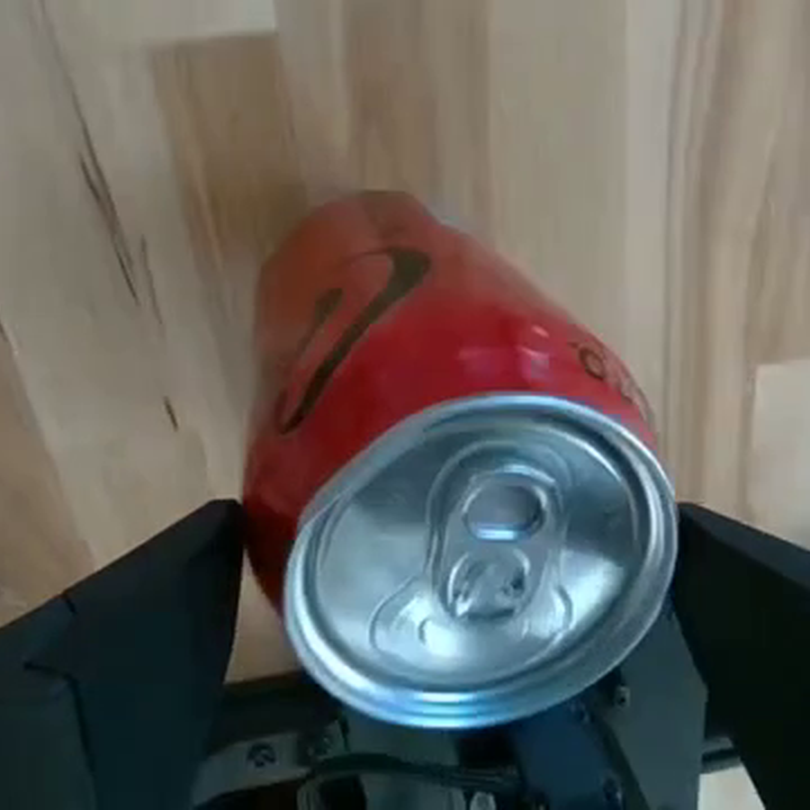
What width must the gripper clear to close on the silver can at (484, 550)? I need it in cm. about 5.1 centimetres
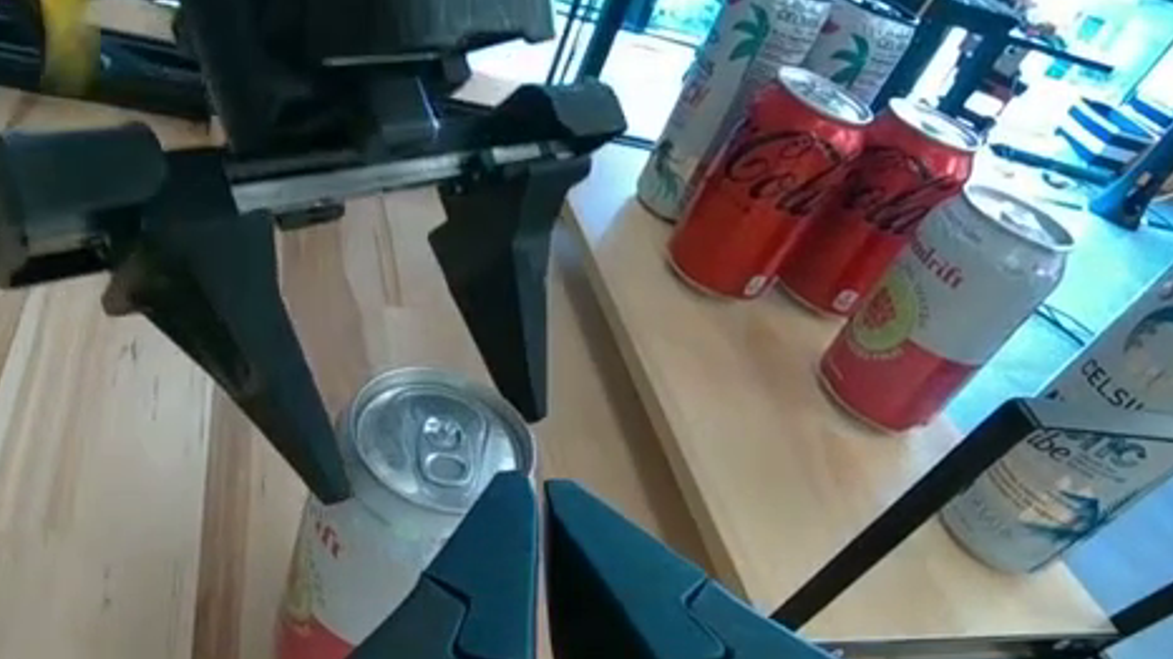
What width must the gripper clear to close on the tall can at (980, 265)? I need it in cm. about 6.2 centimetres
